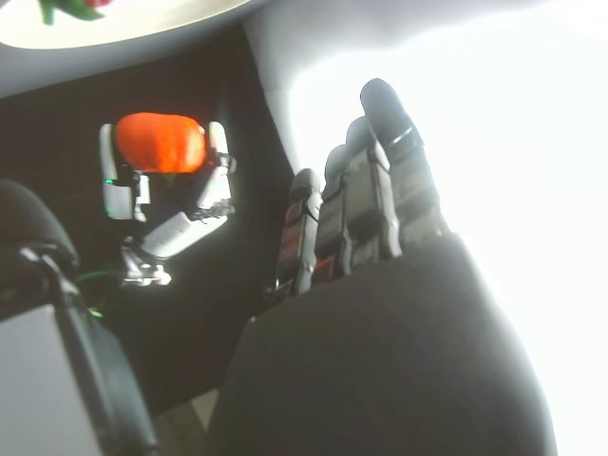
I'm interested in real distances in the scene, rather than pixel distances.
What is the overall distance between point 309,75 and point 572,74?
13.57 inches

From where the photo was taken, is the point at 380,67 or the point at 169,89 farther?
the point at 169,89

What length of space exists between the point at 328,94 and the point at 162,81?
436 mm

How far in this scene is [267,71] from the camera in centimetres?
56.0

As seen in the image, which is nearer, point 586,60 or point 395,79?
point 586,60

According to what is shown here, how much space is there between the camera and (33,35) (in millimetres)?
226

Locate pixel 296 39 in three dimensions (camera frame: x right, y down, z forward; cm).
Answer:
(-4.3, -30.5, 46.9)

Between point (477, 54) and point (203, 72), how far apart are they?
1.929 ft

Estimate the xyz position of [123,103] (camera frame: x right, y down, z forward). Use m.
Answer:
(-0.444, -0.308, 0.685)

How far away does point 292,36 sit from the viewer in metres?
0.473

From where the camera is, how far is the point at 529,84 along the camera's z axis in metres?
0.287

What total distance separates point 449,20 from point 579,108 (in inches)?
5.88

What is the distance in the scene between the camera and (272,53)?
52.5 centimetres

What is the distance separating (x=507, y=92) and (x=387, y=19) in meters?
0.161

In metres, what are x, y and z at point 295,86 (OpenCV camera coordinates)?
(-0.049, -0.258, 0.518)

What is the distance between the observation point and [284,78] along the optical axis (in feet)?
1.742

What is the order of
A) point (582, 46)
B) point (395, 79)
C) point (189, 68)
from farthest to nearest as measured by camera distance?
1. point (189, 68)
2. point (395, 79)
3. point (582, 46)

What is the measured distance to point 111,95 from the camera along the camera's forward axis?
67.4 cm

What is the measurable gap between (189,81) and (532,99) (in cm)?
66.9

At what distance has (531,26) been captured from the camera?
26.7 centimetres

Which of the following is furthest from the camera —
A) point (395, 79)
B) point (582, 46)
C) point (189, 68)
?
point (189, 68)

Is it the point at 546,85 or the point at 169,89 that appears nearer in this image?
the point at 546,85

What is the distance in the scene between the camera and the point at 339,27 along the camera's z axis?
0.405 meters
